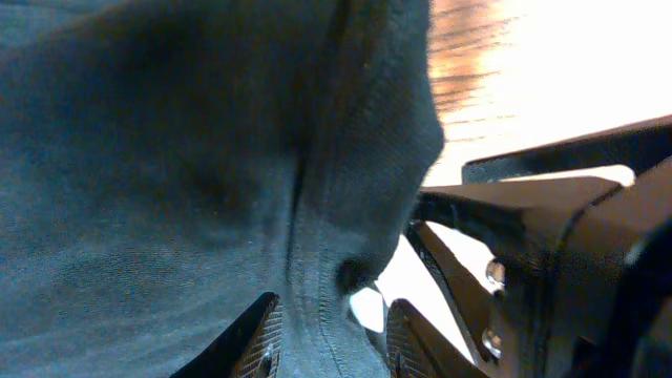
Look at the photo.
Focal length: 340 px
**camera distance: the point at (558, 327) less than the point at (244, 87)?**
yes

**How far does the camera sit from the point at (114, 244), in centimeters? Use a full sentence.**
The picture puts the point at (114, 244) at a depth of 16.0 centimetres.

**hey which is further back, the point at (45, 285) or the point at (421, 290)
Use a full sentence.**
Of the point at (45, 285) and the point at (421, 290), the one farther from the camera is the point at (421, 290).

